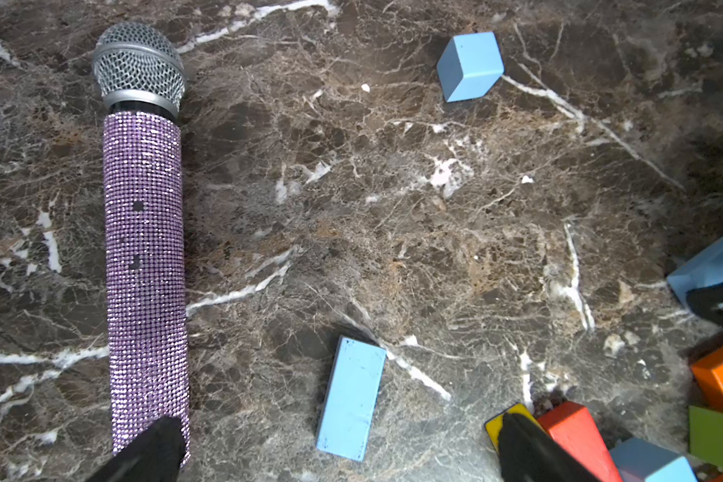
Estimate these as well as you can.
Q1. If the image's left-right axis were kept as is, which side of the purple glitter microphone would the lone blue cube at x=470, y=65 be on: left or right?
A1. right

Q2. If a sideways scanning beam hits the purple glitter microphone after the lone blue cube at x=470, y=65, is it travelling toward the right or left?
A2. left

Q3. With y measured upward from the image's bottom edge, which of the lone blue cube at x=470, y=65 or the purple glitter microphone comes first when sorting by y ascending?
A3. the purple glitter microphone

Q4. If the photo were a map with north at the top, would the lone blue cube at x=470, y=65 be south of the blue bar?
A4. no

